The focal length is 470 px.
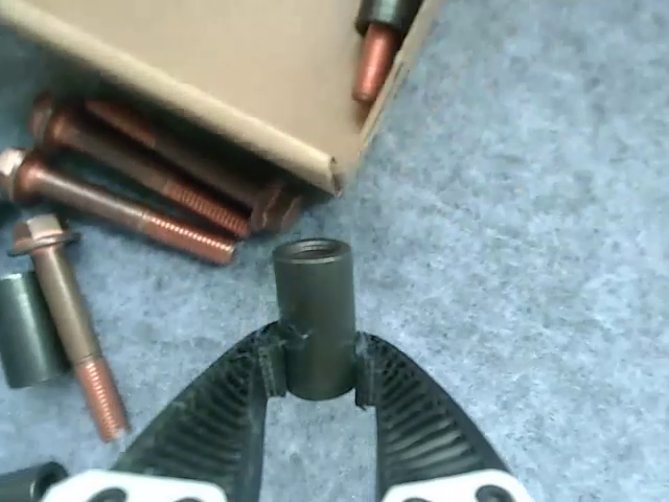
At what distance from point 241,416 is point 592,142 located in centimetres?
13.0

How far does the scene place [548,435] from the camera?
151 millimetres

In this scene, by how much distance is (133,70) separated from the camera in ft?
0.318

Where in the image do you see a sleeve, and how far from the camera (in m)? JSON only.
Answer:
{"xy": [312, 298], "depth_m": 0.096}

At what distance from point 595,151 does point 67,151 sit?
0.166 m

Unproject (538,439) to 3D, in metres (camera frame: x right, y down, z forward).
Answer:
(0.061, 0.060, 0.152)

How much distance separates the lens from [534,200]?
148mm

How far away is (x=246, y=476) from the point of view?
0.076 metres

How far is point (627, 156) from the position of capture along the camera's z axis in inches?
5.77

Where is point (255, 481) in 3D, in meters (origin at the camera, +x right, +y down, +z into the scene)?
(-0.016, 0.039, 0.081)

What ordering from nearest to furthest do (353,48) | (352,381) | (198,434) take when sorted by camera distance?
1. (198,434)
2. (352,381)
3. (353,48)

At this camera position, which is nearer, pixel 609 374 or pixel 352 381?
pixel 352 381

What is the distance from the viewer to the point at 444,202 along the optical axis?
15.0 centimetres

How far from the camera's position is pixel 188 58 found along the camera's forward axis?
0.149m

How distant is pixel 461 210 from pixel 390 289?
34mm

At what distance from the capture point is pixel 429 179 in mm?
150
